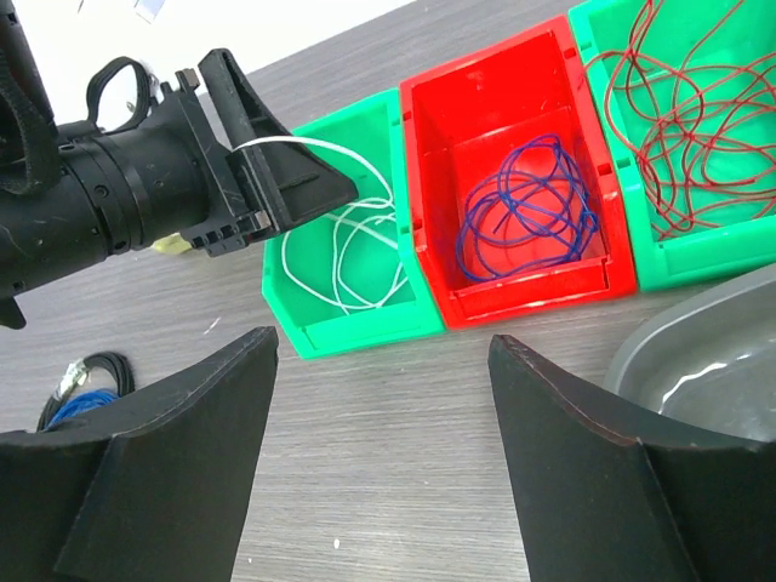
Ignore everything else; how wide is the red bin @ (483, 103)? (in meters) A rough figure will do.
0.12 m
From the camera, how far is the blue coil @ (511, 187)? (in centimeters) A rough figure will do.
37 cm
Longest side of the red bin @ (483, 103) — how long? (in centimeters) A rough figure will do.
18 cm
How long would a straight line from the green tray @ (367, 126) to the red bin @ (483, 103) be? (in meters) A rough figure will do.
0.09 m
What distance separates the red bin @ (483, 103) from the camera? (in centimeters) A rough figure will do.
36 cm
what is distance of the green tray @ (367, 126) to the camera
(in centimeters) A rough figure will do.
38 cm
